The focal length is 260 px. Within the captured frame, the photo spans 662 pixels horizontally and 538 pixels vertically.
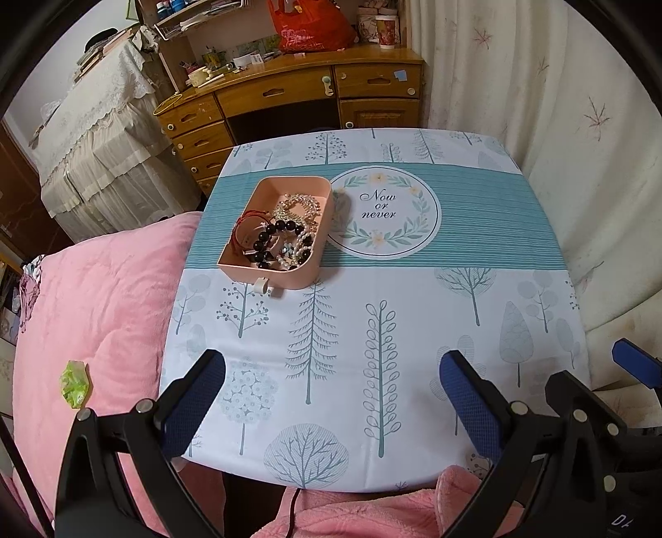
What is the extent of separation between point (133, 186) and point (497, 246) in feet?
5.303

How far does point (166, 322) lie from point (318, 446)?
0.493 m

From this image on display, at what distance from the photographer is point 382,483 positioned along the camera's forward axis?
21.6 centimetres

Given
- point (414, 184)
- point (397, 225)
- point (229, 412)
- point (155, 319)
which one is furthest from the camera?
point (155, 319)

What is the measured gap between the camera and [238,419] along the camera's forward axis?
27.2 cm

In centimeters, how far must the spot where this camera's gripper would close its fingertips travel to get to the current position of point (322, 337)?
18.2

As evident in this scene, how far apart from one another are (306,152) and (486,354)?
19.26 inches

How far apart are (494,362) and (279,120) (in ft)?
3.828

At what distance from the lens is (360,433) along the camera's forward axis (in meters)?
0.250

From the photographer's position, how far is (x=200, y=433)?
26.6 centimetres

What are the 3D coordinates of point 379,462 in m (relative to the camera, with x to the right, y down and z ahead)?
(0.057, 0.205, 0.230)

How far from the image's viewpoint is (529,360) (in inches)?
9.73

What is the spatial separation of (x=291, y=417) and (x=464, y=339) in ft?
0.759

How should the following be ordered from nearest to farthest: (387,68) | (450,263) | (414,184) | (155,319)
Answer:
(450,263) → (414,184) → (155,319) → (387,68)

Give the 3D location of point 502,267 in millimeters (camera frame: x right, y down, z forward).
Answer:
(256, -19, 313)

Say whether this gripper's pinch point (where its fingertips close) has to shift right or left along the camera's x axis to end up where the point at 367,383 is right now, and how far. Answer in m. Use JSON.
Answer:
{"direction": "right", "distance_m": 0.044}

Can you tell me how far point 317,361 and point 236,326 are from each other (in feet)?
0.404

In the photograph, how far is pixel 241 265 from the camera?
0.363 meters

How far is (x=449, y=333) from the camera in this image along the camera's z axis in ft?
0.939

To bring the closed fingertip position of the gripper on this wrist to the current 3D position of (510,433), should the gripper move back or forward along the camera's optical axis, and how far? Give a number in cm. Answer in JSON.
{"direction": "back", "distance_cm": 7.7}

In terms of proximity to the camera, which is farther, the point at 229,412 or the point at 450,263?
the point at 450,263

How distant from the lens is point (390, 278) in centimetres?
33.2

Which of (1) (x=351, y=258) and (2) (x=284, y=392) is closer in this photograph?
(2) (x=284, y=392)

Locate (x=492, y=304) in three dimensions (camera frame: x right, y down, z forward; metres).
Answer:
(0.221, 0.033, 0.292)

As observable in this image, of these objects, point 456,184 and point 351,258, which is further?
point 456,184

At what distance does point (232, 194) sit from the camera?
0.458 m

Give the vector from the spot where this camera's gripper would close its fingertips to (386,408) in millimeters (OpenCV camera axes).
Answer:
(65, 111, 128)
